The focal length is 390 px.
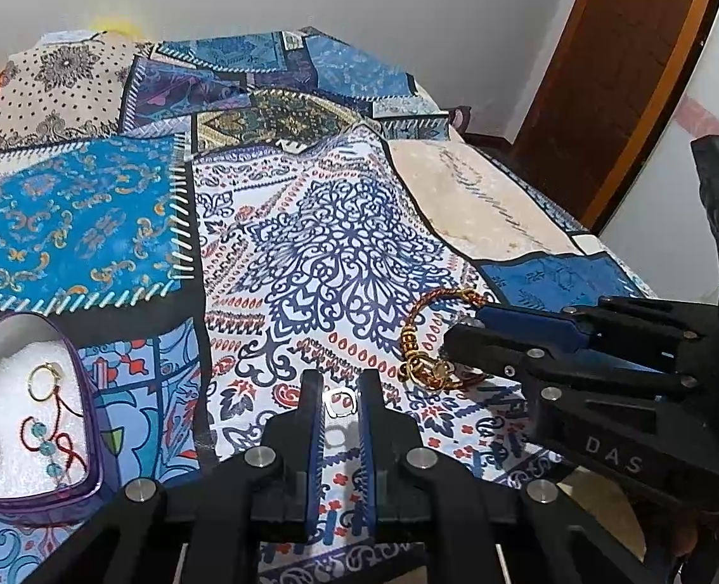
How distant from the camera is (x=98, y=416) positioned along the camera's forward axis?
14.2cm

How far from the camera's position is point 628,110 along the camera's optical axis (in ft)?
4.18

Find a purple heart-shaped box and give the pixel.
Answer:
(16, 415)

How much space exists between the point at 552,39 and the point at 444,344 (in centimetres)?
224.6

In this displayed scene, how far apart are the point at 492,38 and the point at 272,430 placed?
2073 mm

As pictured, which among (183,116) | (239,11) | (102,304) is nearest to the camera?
(102,304)

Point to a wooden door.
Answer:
(647, 35)

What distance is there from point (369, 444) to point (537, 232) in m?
0.30

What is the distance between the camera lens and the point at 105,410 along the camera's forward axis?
0.15 meters

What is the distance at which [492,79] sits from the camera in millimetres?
1771

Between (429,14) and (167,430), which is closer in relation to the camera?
(167,430)

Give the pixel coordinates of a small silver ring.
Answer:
(341, 402)

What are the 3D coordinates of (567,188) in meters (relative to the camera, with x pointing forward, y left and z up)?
(1.700, -1.043, 0.508)

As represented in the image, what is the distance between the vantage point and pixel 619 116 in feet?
4.36

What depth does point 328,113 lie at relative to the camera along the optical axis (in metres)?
0.47

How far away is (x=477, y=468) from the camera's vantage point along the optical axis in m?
0.14

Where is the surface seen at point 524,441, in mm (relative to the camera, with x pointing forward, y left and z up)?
(147, -70, -64)

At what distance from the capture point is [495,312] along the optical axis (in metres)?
0.18

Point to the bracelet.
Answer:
(422,339)

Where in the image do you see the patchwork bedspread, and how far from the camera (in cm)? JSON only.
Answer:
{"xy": [317, 231], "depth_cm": 21.1}

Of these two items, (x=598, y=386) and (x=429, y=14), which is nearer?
(x=598, y=386)

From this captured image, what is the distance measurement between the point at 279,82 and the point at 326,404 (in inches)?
24.28
